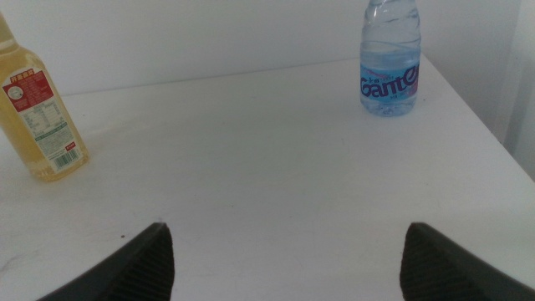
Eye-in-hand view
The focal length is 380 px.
After going 50 cm forward, am I still short of the bottle seen at (390,29)? (Y/N)
N.
is the gripper right of the bottle seen at (390,29)
(Y/N)
N.
